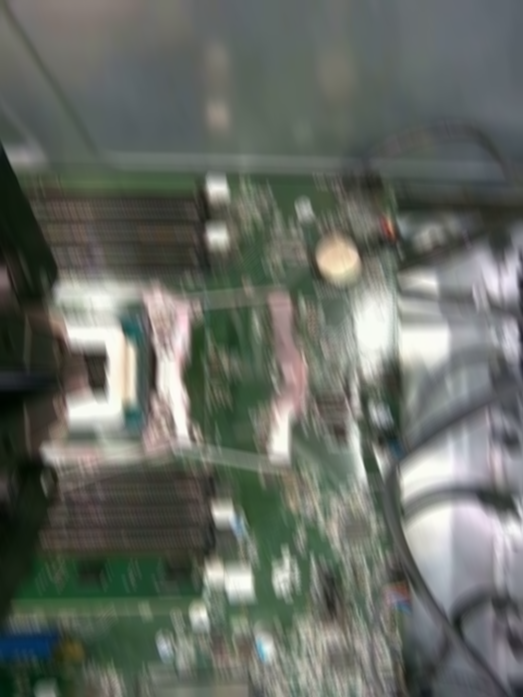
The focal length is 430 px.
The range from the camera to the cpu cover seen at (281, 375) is 193 mm.
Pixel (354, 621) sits 195 mm from the camera.
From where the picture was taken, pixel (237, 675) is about 191 mm away.
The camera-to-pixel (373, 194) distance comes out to 201 mm.
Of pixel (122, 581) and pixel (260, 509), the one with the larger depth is pixel (260, 509).
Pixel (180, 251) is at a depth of 193 mm.
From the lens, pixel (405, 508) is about 206 mm away.
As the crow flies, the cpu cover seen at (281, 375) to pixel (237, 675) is 135 mm.
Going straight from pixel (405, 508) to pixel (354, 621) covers 55 mm.
